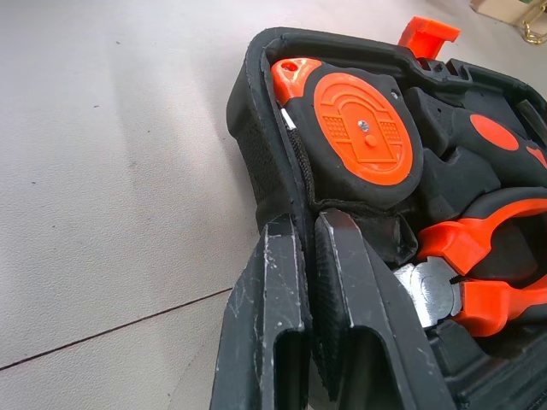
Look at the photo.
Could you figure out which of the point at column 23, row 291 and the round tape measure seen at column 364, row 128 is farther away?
The round tape measure seen at column 364, row 128 is deeper.
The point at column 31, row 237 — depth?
The depth is 10.1 centimeters.
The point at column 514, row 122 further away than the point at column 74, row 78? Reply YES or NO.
YES
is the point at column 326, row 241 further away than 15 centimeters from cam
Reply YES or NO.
NO
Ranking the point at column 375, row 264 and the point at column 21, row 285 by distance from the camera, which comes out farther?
That would be the point at column 21, row 285.
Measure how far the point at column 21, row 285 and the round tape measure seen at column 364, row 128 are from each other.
My estimate is 11.7 centimeters.
